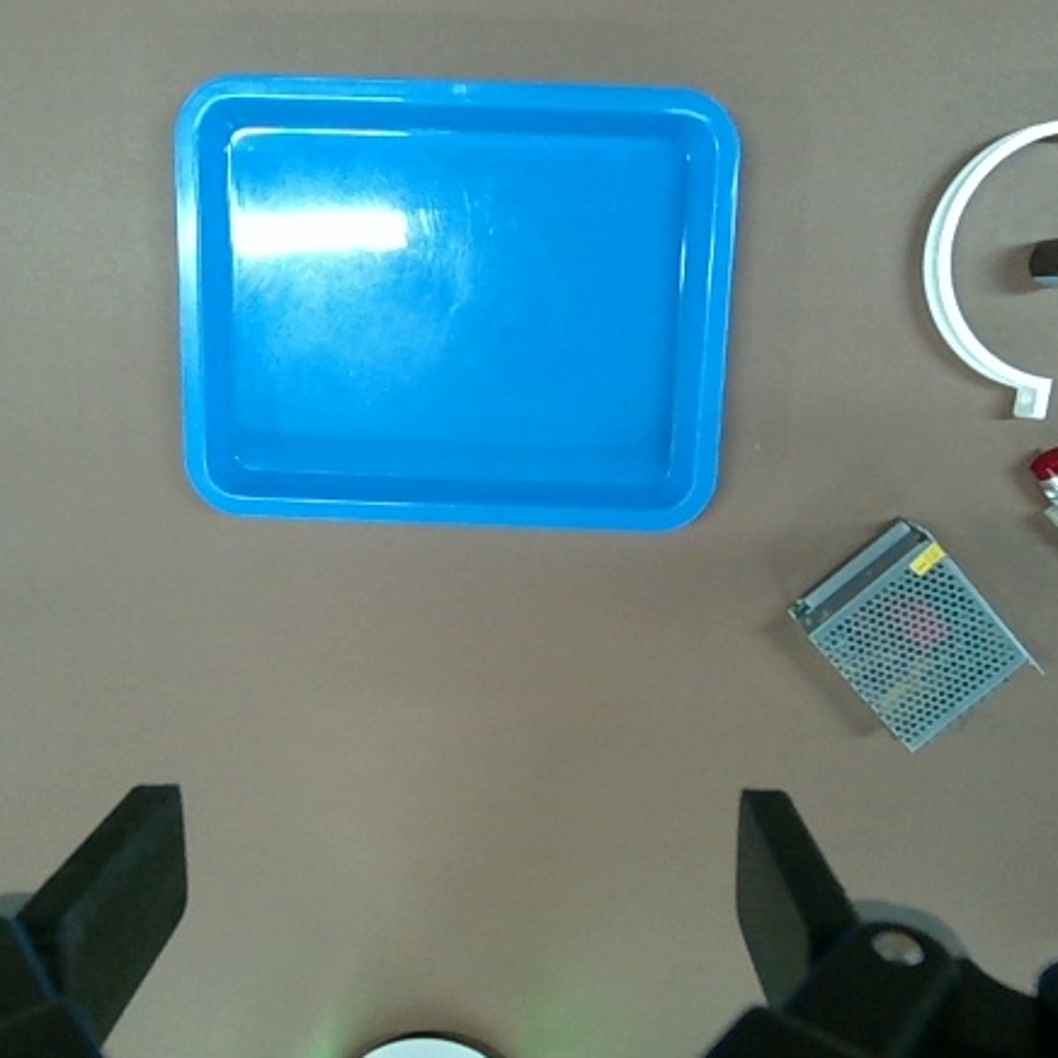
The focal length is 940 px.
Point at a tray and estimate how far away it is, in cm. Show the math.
Location: (454, 287)
Edge pixels: (181, 294), (727, 311)
Span in pixels = sqrt((727 - 181)^2 + (311 - 294)^2) = 546 px
Real span: about 33.3 cm
Depth = focal length * real span / span in pixels = 940 * 33.3 / 546 = 57.3 cm
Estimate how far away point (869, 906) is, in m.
0.678
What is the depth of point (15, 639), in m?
0.642
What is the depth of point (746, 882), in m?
0.146
